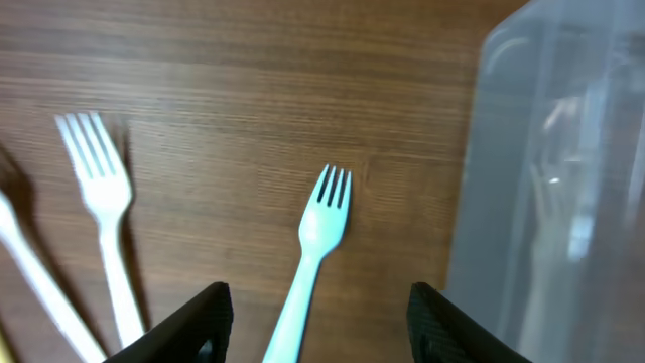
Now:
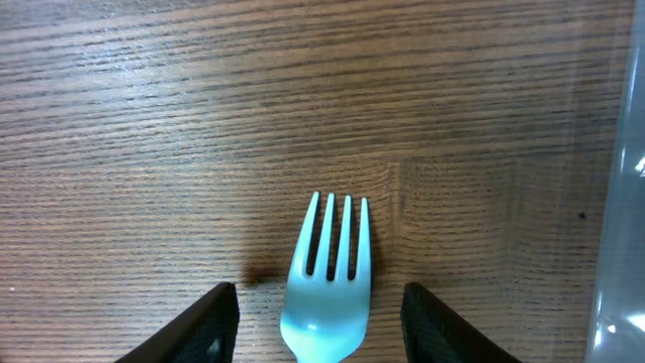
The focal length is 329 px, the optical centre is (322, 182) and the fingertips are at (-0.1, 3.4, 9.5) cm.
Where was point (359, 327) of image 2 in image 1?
[337, 233]
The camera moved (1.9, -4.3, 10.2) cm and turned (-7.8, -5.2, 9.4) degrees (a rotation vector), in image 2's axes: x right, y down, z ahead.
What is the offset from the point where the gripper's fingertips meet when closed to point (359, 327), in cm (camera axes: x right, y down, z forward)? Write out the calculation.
Same point in image 1: (337, 233)
Lens distortion: small
Without the rotation = (337, 233) rotated by (7.8, 5.2, -9.4) degrees = (371, 183)
Parallax in y = 183 − 327 = -144 px
Pixels from centre = 183 − 182 = 1 px
Depth = (focal length × move down − pixels from centre × move ahead) / parallax = (329 × (-4.3) − 1 × 10.2) / (-144) = (-1414.7 − 10.2) / (-144) = -1424.9 / (-144) = 9.9 cm
Right of the camera = (x − centre x) × depth / focal length = (359 − 322) × 9.9 / 329 = 1.1 cm
Down from the camera = (y − centre y) × depth / focal length = (327 − 182) × 9.9 / 329 = 4.4 cm
From the fingertips = (right, down, depth) − fingertips = (1.1, 4.4, 9.9) − (-0.1, 3.4, 9.5) = (1.2, 1.0, 0.4) cm
If I closed now, would that point be between the fingertips? maybe
